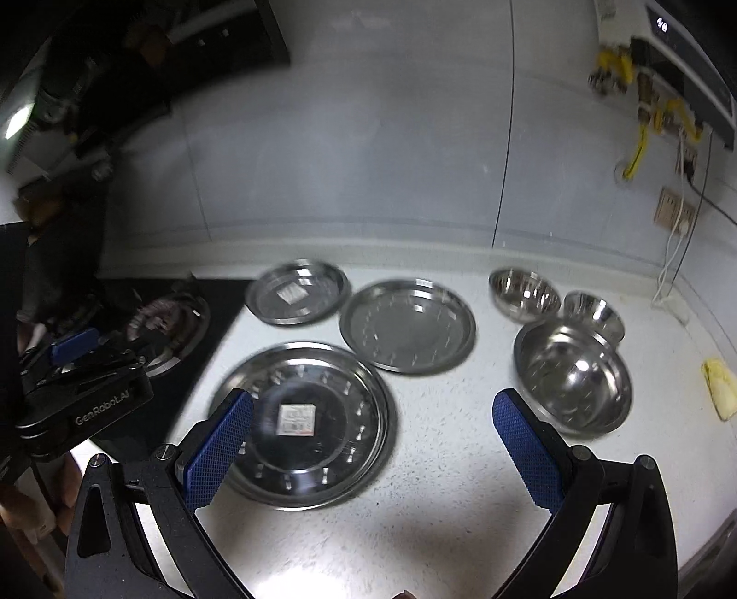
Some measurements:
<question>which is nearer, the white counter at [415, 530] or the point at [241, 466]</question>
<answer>white counter at [415, 530]</answer>
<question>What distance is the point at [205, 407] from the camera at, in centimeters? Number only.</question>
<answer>29.0</answer>
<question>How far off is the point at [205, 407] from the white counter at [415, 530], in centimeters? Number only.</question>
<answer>27.4</answer>
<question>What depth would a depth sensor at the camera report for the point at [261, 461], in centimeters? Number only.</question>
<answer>24.2</answer>
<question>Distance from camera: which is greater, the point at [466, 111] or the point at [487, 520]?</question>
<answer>point at [466, 111]</answer>
